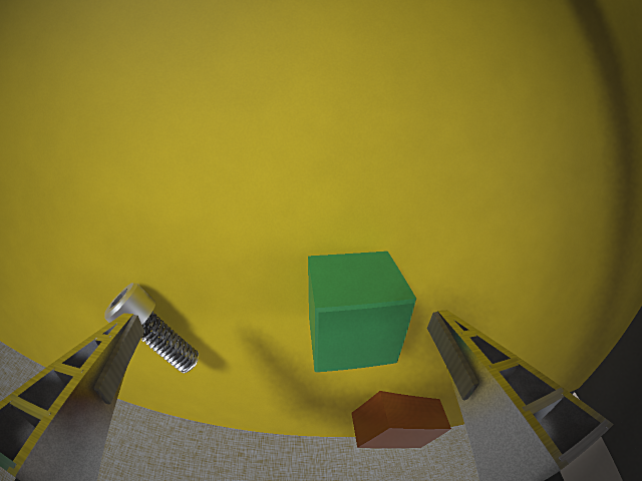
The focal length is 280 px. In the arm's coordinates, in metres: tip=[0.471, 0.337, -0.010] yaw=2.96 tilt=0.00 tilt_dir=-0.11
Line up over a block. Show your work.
Block: pixel (357, 310)
Spot straight below the gripper: (285, 258)
Gap right in the picture ≈ 0.024 m
Gap up in the picture ≈ 0.001 m
Picture right, in the arm's axes = (cos(yaw), sin(yaw)) = (cos(2.96), sin(2.96)) = (-0.984, 0.181)
Picture up, in the arm's axes = (-sin(yaw), cos(yaw)) = (-0.181, -0.984)
Move = gap right × picture right + gap up × picture up = 0.024 × (-0.984, 0.181) + 0.001 × (-0.181, -0.984) = (-0.024, 0.003) m
Goal = tip + move = (0.471, 0.337) + (-0.024, 0.003) = (0.447, 0.340) m
Length of the move = √((-0.024)² + 0.003²) = 0.024 m
Lined up to begin with (within 0.02 m)? 0.024 ≥ 0.02, so no
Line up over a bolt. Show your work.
Bolt: pixel (153, 327)
Spot straight below the gripper: (285, 258)
Gap right in the picture ≈ -0.064 m
Gap up in the picture ≈ -0.031 m
Picture right, in the arm's axes = (cos(yaw), sin(yaw)) = (cos(2.96), sin(2.96)) = (-0.984, 0.181)
Picture up, in the arm's axes = (-sin(yaw), cos(yaw)) = (-0.181, -0.984)
Move = gap right × picture right + gap up × picture up = -0.064 × (-0.984, 0.181) + (-0.031) × (-0.181, -0.984) = (0.069, 0.019) m
Goal = tip + move = (0.471, 0.337) + (0.069, 0.019) = (0.540, 0.356) m
Length of the move = √(0.069² + 0.019²) = 0.072 m
Lined up to begin with (within 0.02 m)? 0.072 ≥ 0.02, so no
